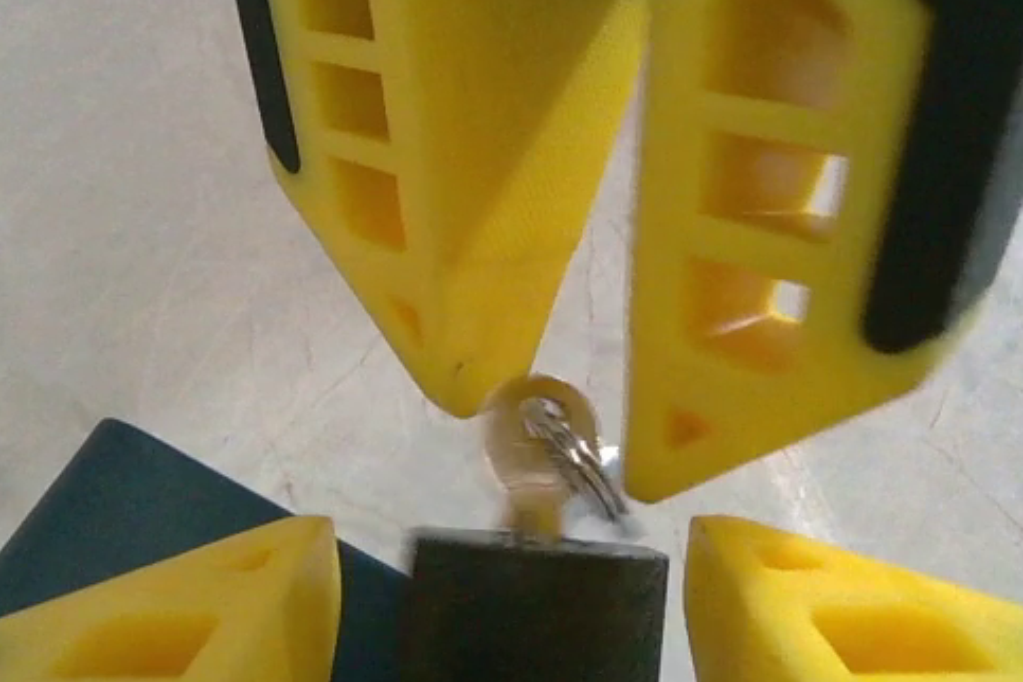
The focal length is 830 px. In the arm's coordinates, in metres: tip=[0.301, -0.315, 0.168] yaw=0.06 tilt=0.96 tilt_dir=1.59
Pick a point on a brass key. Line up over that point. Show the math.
Brass key: pixel (530, 458)
Going straight down, the gripper lands at: (512, 565)
Offset right in the picture ≈ 0.003 m
Offset up in the picture ≈ 0.013 m
Picture right, in the arm's axes = (cos(yaw), sin(yaw)) = (cos(0.06), sin(0.06)) = (0.998, 0.060)
Picture up, in the arm's axes = (-sin(yaw), cos(yaw)) = (-0.060, 0.998)
Move = offset right × picture right + offset up × picture up = 0.003 × (0.998, 0.060) + 0.013 × (-0.060, 0.998) = (0.002, 0.013) m
New position = tip + move = (0.301, -0.315) + (0.002, 0.013) = (0.303, -0.302) m
Length of the move = √(0.002² + 0.013²) = 0.013 m
Lined up to begin with (within 0.02 m)? 0.013 < 0.02, so yes
